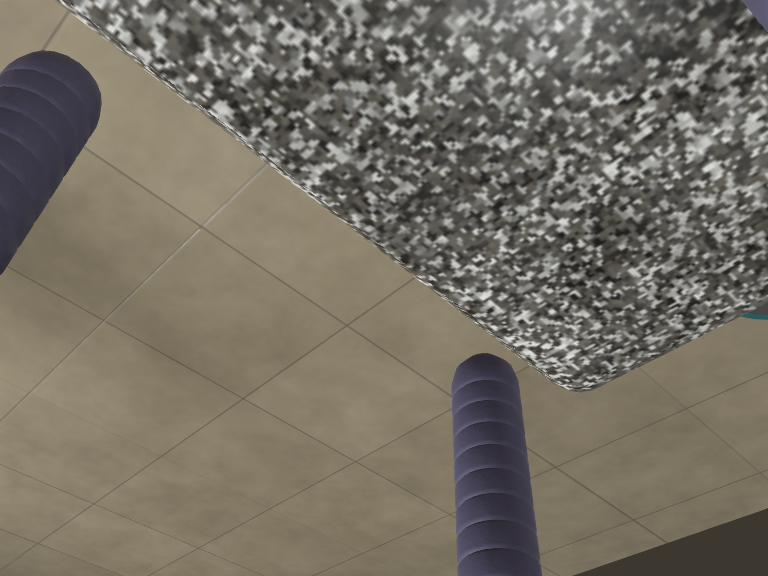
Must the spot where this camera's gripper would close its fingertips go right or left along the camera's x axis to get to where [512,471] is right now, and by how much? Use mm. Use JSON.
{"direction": "right", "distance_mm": 22}

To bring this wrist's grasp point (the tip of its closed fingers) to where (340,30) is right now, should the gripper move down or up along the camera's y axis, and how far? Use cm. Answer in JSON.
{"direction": "up", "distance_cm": 4.0}

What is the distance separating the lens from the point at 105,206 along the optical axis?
4.556 ft

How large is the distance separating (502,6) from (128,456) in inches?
81.51

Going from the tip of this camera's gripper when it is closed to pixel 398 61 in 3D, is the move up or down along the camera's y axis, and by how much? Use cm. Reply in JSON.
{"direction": "up", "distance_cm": 3.4}

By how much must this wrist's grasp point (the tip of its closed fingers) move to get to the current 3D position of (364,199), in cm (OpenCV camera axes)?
(-1.2, -0.1, 8.1)

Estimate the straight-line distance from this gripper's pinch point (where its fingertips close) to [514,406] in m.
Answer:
0.066

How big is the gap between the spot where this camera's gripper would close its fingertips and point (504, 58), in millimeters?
64

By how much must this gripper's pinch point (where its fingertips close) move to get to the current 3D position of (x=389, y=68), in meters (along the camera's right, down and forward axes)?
(-0.004, -0.032, 0.050)

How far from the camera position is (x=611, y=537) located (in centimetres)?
223.3

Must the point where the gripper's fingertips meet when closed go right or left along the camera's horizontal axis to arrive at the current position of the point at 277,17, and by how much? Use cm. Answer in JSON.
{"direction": "left", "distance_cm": 3.3}

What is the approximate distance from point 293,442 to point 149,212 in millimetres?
822

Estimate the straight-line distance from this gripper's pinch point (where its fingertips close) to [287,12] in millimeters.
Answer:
67

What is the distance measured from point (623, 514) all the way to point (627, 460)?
0.985 ft

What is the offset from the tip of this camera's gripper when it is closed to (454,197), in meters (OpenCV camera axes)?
(0.016, -0.001, 0.079)

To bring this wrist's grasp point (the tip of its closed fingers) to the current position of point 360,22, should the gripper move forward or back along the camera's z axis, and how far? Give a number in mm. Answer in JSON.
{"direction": "forward", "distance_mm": 42}

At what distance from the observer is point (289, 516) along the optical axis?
222.0 cm

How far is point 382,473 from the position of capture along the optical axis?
6.644 ft

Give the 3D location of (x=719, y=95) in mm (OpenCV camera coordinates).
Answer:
(92, -53, 190)

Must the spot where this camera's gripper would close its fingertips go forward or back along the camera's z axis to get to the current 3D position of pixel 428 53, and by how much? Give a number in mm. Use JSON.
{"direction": "forward", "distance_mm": 47}
